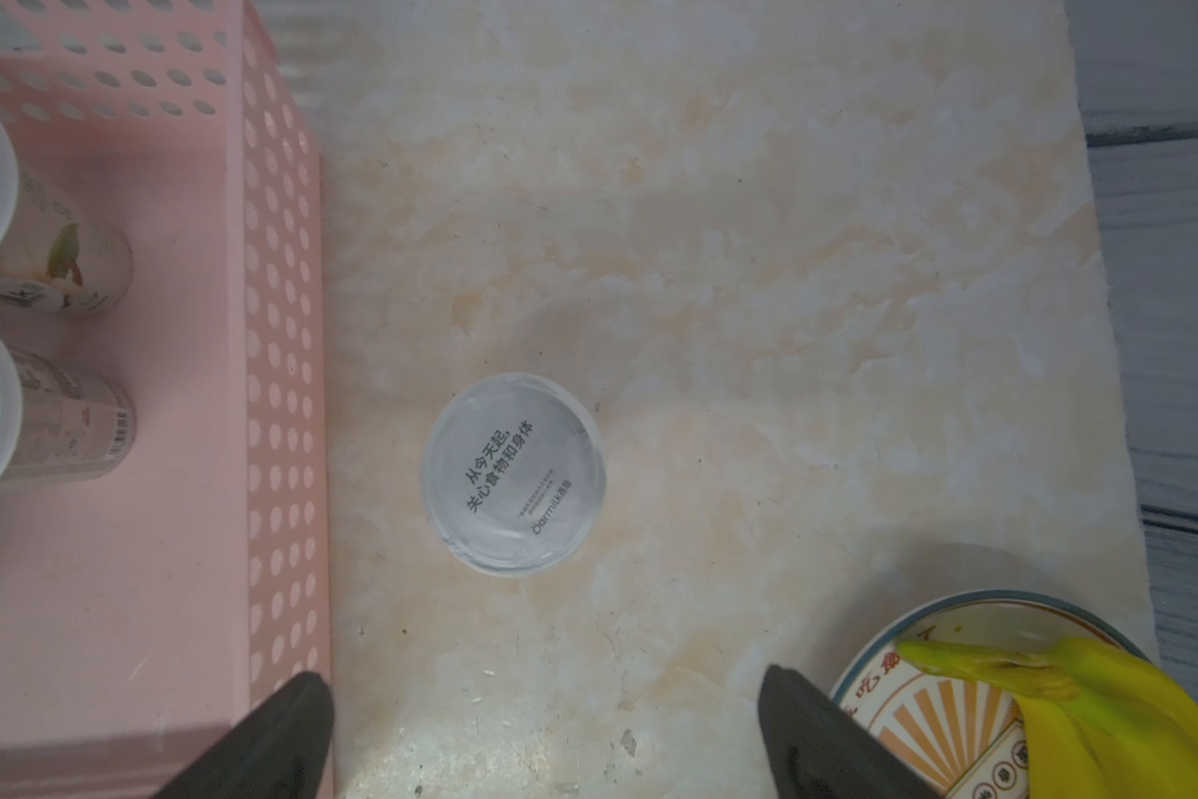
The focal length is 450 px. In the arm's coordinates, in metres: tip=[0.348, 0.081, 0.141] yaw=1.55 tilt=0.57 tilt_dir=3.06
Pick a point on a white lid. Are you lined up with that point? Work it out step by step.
White lid: at (514, 474)
Where the gripper would land: (541, 558)
Offset right in the image ≈ -0.012 m
Offset up in the image ≈ 0.038 m
Image right, in the arm's axes = (cos(yaw), sin(yaw)) = (cos(1.55), sin(1.55)) = (0.021, 1.000)
Image up, in the arm's axes = (-sin(yaw), cos(yaw)) = (-1.000, 0.021)
Move = offset right × image right + offset up × image up = -0.012 × (0.021, 1.000) + 0.038 × (-1.000, 0.021) = (-0.038, -0.011) m
New position = tip + move = (0.348, 0.081) + (-0.038, -0.011) = (0.310, 0.070) m
Distance to move = √((-0.038)² + (-0.011)²) = 0.040 m
Lined up (within 0.02 m)? 0.040 ≥ 0.02, so no
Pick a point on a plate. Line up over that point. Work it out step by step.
Plate: at (949, 724)
Where the gripper would land: (541, 558)
Offset right in the image ≈ 0.201 m
Offset up in the image ≈ -0.073 m
Image right, in the arm's axes = (cos(yaw), sin(yaw)) = (cos(1.55), sin(1.55)) = (0.021, 1.000)
Image up, in the arm's axes = (-sin(yaw), cos(yaw)) = (-1.000, 0.021)
Move = offset right × image right + offset up × image up = 0.201 × (0.021, 1.000) + (-0.073) × (-1.000, 0.021) = (0.077, 0.199) m
New position = tip + move = (0.348, 0.081) + (0.077, 0.199) = (0.425, 0.280) m
Distance to move = √(0.077² + 0.199²) = 0.213 m
Lined up before the move (within 0.02 m)? 0.213 ≥ 0.02, so no
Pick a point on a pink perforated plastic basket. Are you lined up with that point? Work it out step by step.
Pink perforated plastic basket: at (150, 578)
Where the gripper would land: (541, 558)
Offset right in the image ≈ -0.182 m
Offset up in the image ≈ -0.009 m
Image right, in the arm's axes = (cos(yaw), sin(yaw)) = (cos(1.55), sin(1.55)) = (0.021, 1.000)
Image up, in the arm's axes = (-sin(yaw), cos(yaw)) = (-1.000, 0.021)
Move = offset right × image right + offset up × image up = -0.182 × (0.021, 1.000) + (-0.009) × (-1.000, 0.021) = (0.005, -0.182) m
New position = tip + move = (0.348, 0.081) + (0.005, -0.182) = (0.353, -0.101) m
Distance to move = √(0.005² + (-0.182)²) = 0.182 m
Lined up (within 0.02 m)? 0.182 ≥ 0.02, so no
